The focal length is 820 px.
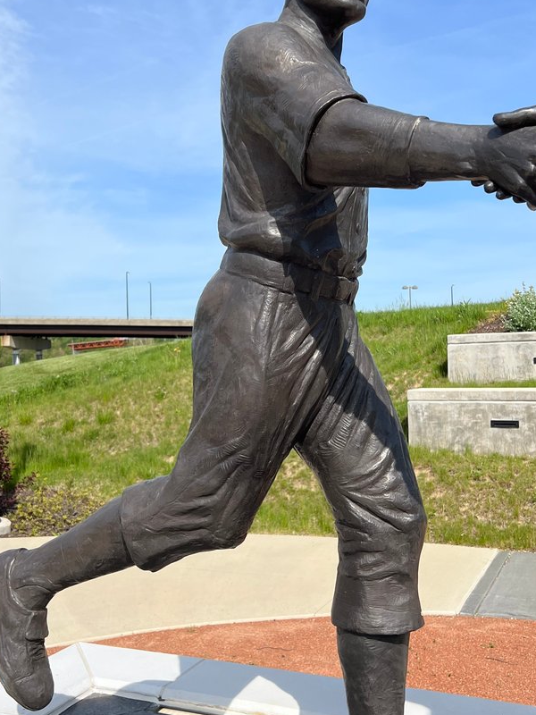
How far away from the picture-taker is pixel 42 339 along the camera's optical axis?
40.6 m

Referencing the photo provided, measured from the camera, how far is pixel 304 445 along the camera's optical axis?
2.44 meters

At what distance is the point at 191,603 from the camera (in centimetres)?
576

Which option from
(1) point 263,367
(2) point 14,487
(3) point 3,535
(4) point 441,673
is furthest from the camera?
(2) point 14,487

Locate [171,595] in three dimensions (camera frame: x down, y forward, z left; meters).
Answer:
(1.73, 5.98, 0.70)

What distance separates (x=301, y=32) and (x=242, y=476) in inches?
49.7

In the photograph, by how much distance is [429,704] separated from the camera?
3.26 meters

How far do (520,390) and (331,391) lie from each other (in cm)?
682

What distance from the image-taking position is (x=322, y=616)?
5424 mm

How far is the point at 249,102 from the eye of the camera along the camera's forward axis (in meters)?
2.04

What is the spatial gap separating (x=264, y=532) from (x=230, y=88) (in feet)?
21.8

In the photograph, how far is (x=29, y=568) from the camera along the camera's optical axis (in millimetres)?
2629

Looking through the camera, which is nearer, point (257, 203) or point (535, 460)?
point (257, 203)

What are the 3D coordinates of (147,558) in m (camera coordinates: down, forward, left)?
(0.60, 2.45, 0.36)

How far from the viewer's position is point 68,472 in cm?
1090

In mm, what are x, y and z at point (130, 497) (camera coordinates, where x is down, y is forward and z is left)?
(424, 2487, 416)

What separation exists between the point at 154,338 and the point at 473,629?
3400 centimetres

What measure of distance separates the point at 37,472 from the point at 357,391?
9210mm

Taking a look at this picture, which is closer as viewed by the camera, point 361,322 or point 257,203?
point 257,203

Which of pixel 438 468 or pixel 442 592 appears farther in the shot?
pixel 438 468

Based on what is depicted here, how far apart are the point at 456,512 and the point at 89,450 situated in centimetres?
582

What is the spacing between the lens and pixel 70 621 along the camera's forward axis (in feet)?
17.7

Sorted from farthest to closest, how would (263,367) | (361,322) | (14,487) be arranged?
(361,322) → (14,487) → (263,367)
